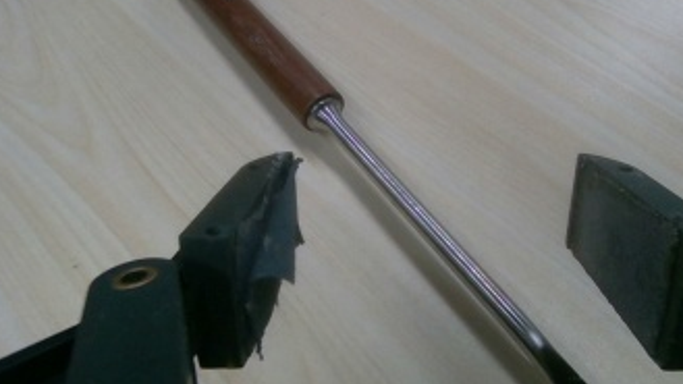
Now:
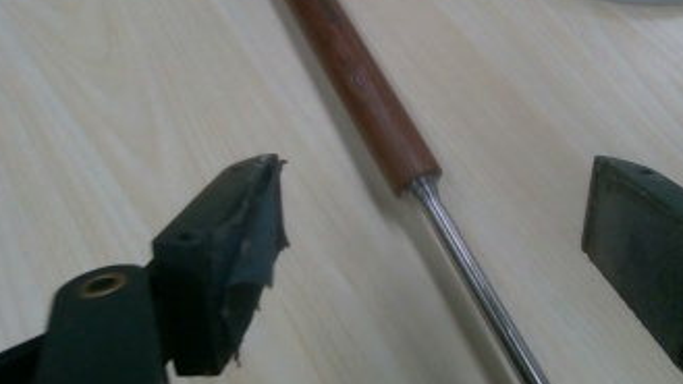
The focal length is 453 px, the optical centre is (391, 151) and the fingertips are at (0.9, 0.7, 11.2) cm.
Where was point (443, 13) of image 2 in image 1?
out of view
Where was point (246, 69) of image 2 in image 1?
[167, 63]
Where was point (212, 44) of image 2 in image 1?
[135, 49]
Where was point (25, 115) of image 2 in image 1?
out of view
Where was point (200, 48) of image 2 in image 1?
[124, 55]
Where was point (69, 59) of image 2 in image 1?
[5, 85]
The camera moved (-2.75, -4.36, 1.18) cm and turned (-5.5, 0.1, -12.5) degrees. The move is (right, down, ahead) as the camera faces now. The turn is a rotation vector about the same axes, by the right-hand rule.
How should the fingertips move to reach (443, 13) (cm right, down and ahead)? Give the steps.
Same point in image 1: out of view, so can't triangulate
Estimated depth ≈ 19.5 cm
Right of the camera = (x − centre x) × depth ÷ focal length = (443 − 391) × 19.5 ÷ 453 = 2.2 cm
Down from the camera = (y − centre y) × depth ÷ focal length = (13 − 151) × 19.5 ÷ 453 = -5.9 cm
From the fingertips = (right, down, depth) − fingertips = (2.2, -5.9, 19.5) − (0.9, 0.7, 11.2) = (1.3, -6.6, 8.3) cm
Between the fingers? no
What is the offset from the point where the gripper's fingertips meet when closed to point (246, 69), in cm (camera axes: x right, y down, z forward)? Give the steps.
Same point in image 1: (167, 63)
Lens distortion: small
With the camera's turn undone = (167, 63) rotated by (5.5, -0.1, 12.5) degrees = (189, -31)
Shift in y = -31 − 69 = -100 px
Pixels from centre = -31 − 151 = -182 px
Depth = (focal length × move down − pixels from centre × move ahead) ÷ shift = (453 × (-4.36) − (-182) × 1.18) ÷ (-100) = (-1975.08 − (-214.76)) ÷ (-100) = -1760.32 ÷ (-100) = 17.6 cm
Right of the camera = (x − centre x) × depth ÷ focal length = (246 − 391) × 17.6 ÷ 453 = -5.6 cm
Down from the camera = (y − centre y) × depth ÷ focal length = (69 − 151) × 17.6 ÷ 453 = -3.2 cm
From the fingertips = (right, down, depth) − fingertips = (-5.6, -3.2, 17.6) − (0.9, 0.7, 11.2) = (-6.5, -3.9, 6.4) cm
Between the fingers? no
